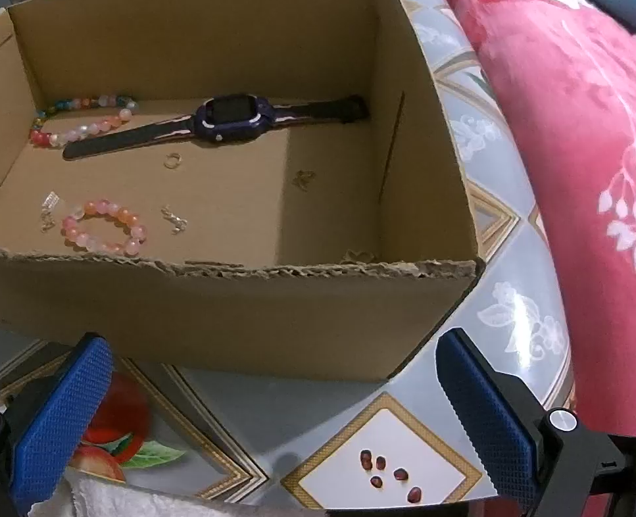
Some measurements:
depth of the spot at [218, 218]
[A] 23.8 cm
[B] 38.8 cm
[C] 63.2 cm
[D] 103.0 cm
A
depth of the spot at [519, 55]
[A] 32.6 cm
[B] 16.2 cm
A
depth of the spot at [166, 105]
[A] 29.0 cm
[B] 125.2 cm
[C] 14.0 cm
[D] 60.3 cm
A
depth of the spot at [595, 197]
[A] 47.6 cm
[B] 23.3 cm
B
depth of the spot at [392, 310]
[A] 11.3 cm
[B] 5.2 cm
A
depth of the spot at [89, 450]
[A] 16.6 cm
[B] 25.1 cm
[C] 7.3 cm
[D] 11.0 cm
A
